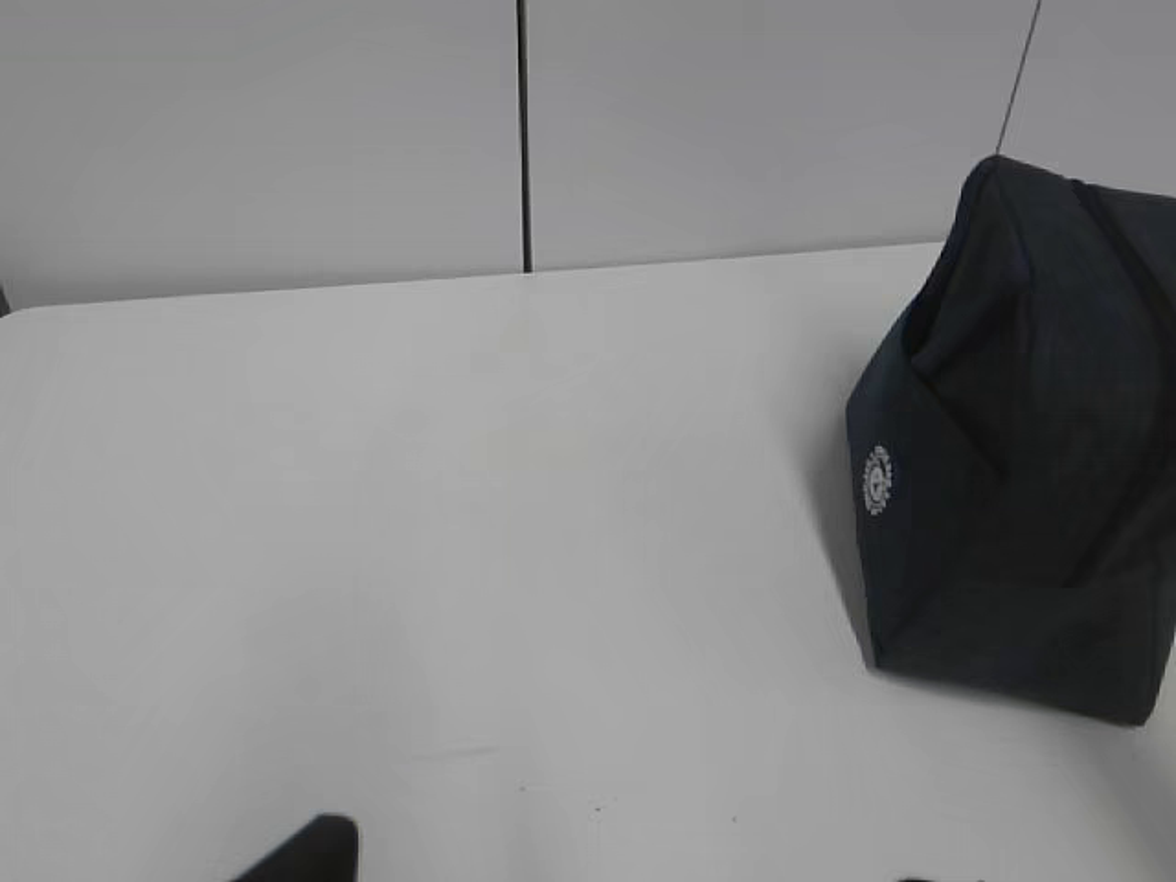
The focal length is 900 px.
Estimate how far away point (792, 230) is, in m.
0.734
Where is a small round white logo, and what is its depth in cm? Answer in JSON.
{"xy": [881, 478], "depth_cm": 43.5}
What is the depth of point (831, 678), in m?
0.422
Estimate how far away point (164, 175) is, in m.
0.624
